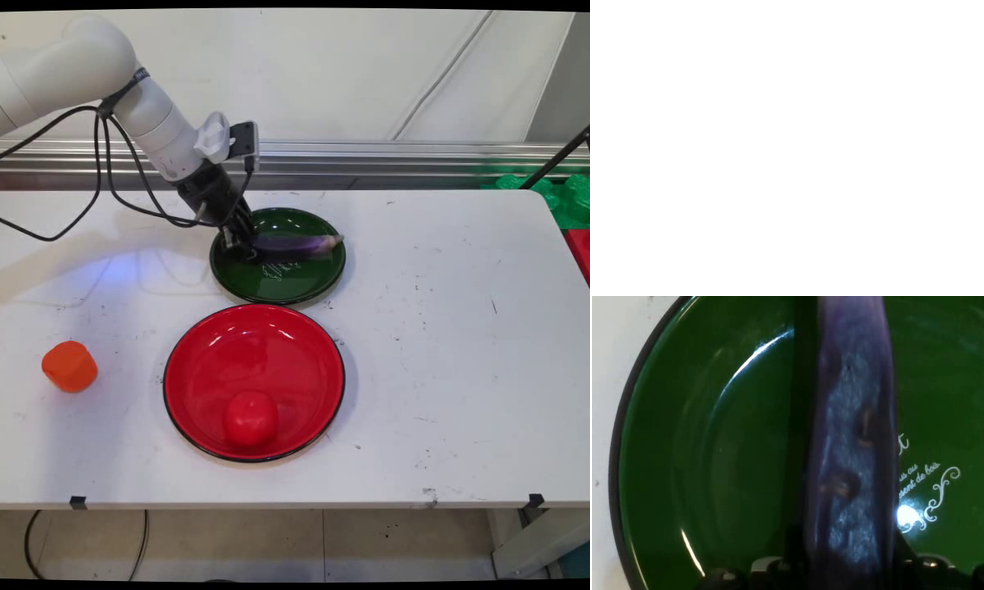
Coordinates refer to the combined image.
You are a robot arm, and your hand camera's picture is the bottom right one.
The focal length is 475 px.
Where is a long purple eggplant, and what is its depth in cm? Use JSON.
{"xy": [853, 458], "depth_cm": 15.6}
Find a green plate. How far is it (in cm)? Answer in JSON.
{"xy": [713, 467], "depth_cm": 22.0}
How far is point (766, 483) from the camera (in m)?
0.220
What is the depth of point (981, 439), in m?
0.218
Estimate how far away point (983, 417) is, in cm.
21.9
